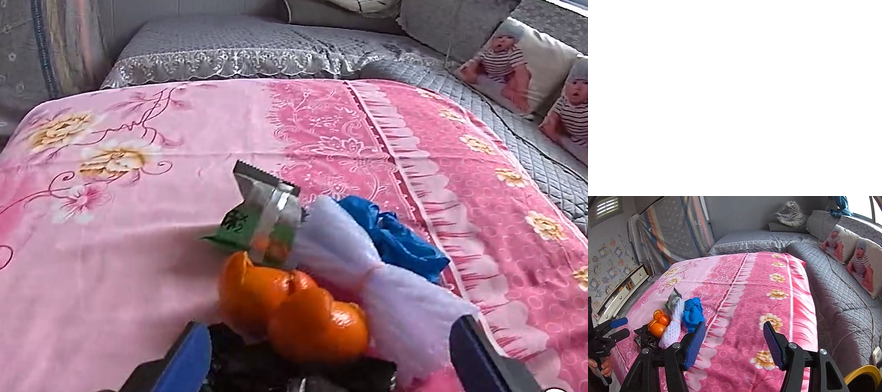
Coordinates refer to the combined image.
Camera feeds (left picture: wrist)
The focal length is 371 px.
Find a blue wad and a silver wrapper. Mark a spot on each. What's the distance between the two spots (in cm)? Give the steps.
Blue wad: pixel (402, 234), depth ≈ 27.8 cm
Silver wrapper: pixel (264, 204), depth ≈ 26.4 cm
Difference in the image plane ≈ 10.5 cm
Depth difference = 27.8 − 26.4 = 1.4 cm
Distance = √(difference in the image plane² + depth difference²) = √(10.5² + 1.4²) = 10.6 cm
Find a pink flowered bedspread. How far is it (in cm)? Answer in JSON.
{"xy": [101, 276], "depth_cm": 23.8}
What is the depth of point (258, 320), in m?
0.21
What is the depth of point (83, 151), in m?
0.36
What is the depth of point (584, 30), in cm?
106.0
